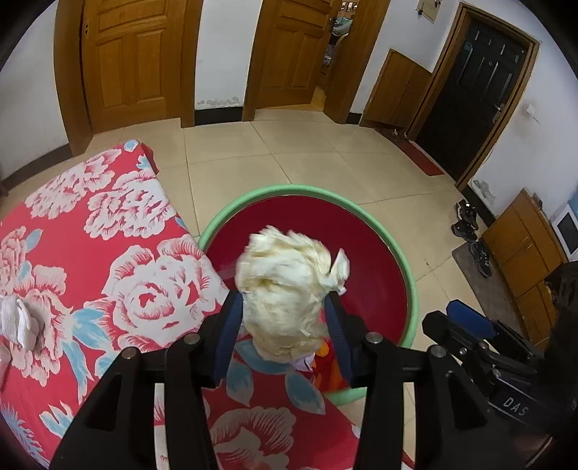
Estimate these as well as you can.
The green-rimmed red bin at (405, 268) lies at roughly 227 mm from the camera.
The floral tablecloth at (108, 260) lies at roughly 147 mm from the camera.
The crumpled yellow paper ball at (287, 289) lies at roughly 112 mm from the camera.
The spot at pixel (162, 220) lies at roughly 184 mm from the camera.
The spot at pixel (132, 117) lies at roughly 1196 mm from the camera.
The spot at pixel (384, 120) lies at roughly 1944 mm from the camera.
